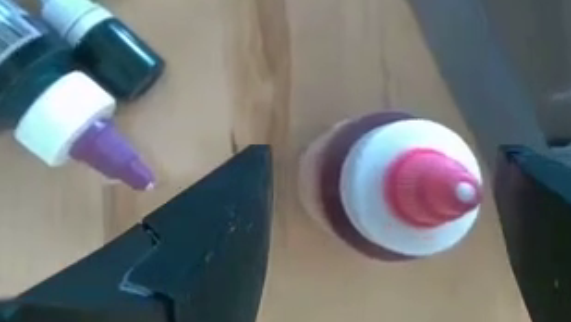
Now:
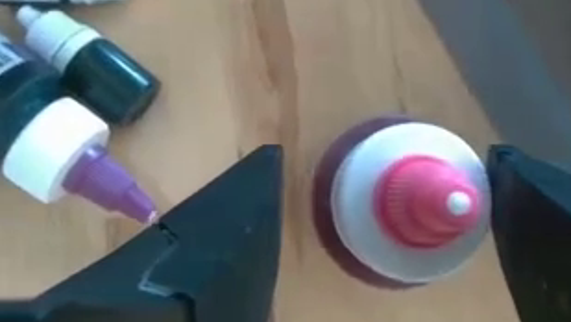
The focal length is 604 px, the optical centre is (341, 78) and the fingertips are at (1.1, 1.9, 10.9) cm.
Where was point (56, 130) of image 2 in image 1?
[67, 101]
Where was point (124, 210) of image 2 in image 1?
[125, 178]
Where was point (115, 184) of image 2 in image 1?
[118, 154]
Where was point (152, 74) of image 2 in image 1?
[158, 55]
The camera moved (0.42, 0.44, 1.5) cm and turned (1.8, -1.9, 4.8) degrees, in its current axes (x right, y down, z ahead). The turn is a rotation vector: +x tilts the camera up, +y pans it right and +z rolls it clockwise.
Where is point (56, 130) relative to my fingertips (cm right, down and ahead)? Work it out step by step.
Match in image 1: (67, 101)
Lens distortion: small
Without the rotation = (67, 101) rotated by (-1.8, 1.9, -4.8) degrees = (94, 141)
Parallax in x = 94 - 56 = 38 px
Pixels from centre = 94 - 341 = -247 px
Depth = (focal length * move right - pixels from centre * move ahead) / parallax = (604 * 0.42 - (-247) * 1.5) / 38 = (253.68 - (-370.5)) / 38 = 624.18 / 38 = 16.4 cm
Right of the camera = (x - centre x) * depth / focal length = (56 - 341) * 16.4 / 604 = -7.7 cm
Down from the camera = (y - centre y) * depth / focal length = (130 - 78) * 16.4 / 604 = 1.4 cm
From the fingertips = (right, down, depth) - fingertips = (-7.7, 1.4, 16.4) - (1.1, 1.9, 10.9) = (-8.8, -0.5, 5.5) cm
Would the fingertips close on that exact spot? no
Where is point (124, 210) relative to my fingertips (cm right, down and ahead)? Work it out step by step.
Match in image 1: (125, 178)
Lens distortion: small
Without the rotation = (125, 178) rotated by (-1.8, 1.9, -4.8) degrees = (156, 213)
Parallax in x = 156 - 124 = 32 px
Pixels from centre = 156 - 341 = -185 px
Depth = (focal length * move right - pixels from centre * move ahead) / parallax = (604 * 0.42 - (-185) * 1.5) / 32 = (253.68 - (-277.5)) / 32 = 531.18 / 32 = 16.6 cm
Right of the camera = (x - centre x) * depth / focal length = (124 - 341) * 16.6 / 604 = -6.0 cm
Down from the camera = (y - centre y) * depth / focal length = (210 - 78) * 16.6 / 604 = 3.6 cm
From the fingertips = (right, down, depth) - fingertips = (-6.0, 3.6, 16.6) - (1.1, 1.9, 10.9) = (-7.1, 1.7, 5.7) cm
Would the fingertips close on that exact spot? no
